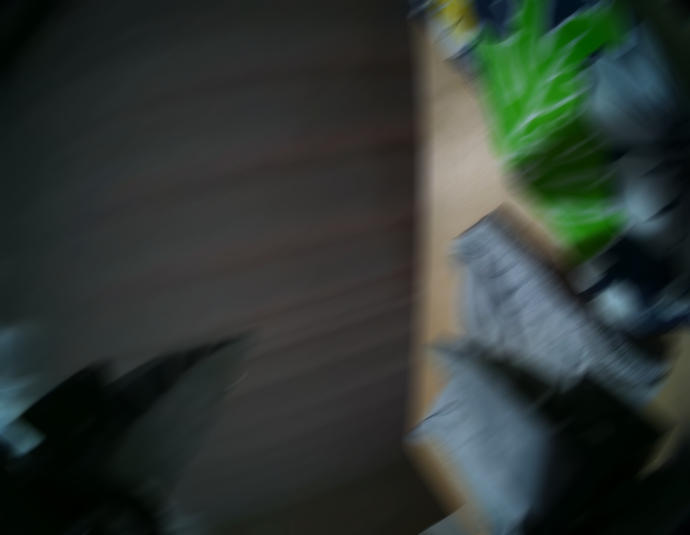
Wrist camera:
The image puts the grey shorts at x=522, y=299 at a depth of 17.4 cm.
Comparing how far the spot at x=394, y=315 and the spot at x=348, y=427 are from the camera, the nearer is the spot at x=394, y=315.
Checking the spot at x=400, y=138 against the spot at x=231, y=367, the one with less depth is the spot at x=231, y=367.
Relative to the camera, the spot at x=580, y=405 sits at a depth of 4.4 cm.
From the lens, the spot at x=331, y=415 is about 123.9 cm away.
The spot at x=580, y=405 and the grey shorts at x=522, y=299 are 15.1 cm apart.
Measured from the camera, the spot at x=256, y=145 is 66.4 cm away.
